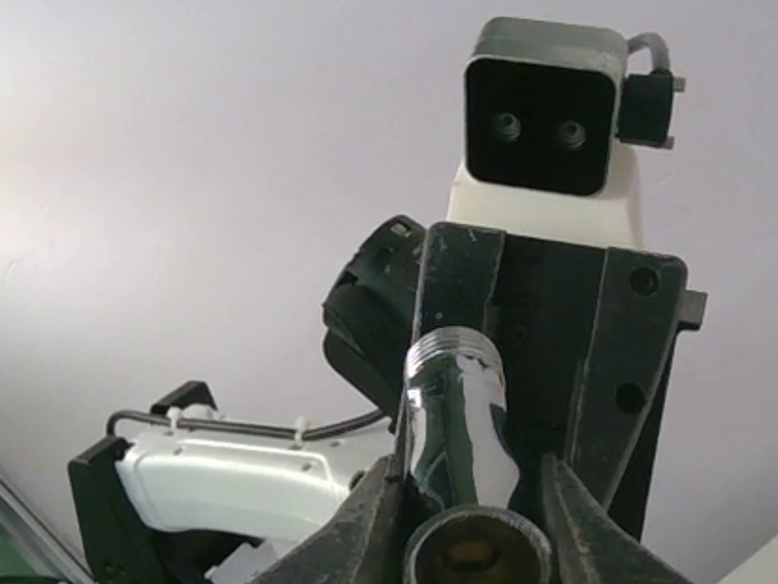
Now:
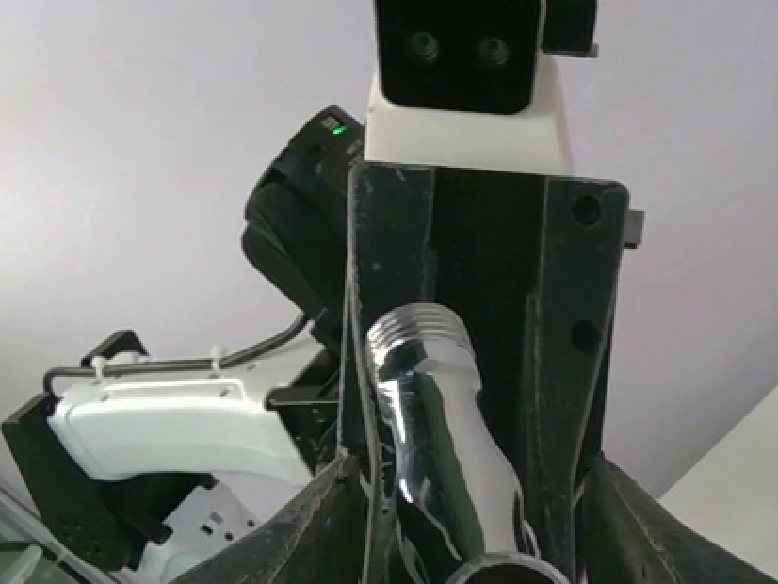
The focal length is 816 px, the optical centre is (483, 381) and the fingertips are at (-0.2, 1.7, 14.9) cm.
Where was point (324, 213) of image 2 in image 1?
[395, 311]
